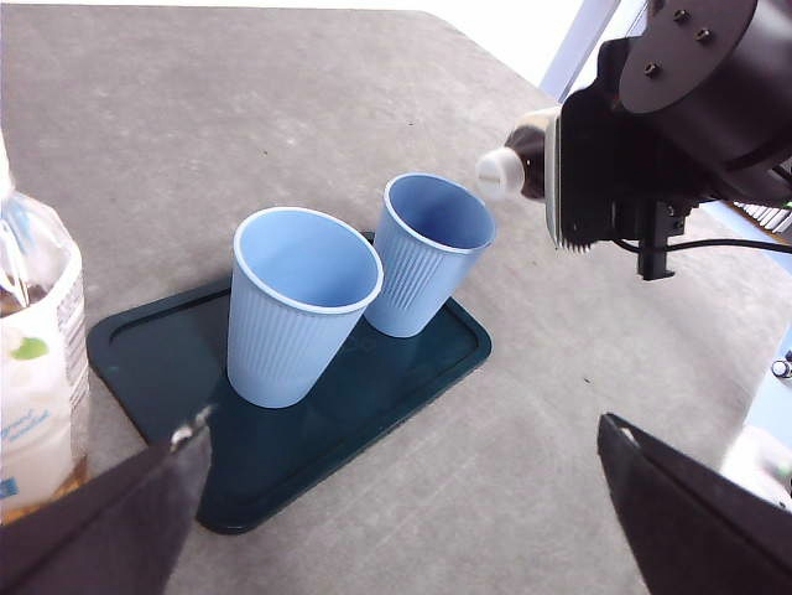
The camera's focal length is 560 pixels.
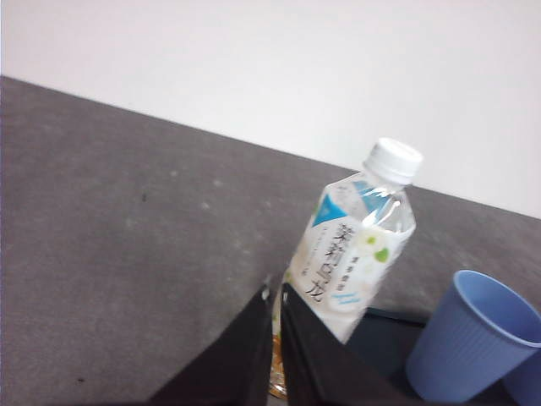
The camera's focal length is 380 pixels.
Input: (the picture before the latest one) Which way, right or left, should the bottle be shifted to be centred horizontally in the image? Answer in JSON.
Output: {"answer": "right"}
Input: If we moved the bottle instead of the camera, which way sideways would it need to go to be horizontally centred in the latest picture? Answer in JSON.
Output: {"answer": "left"}
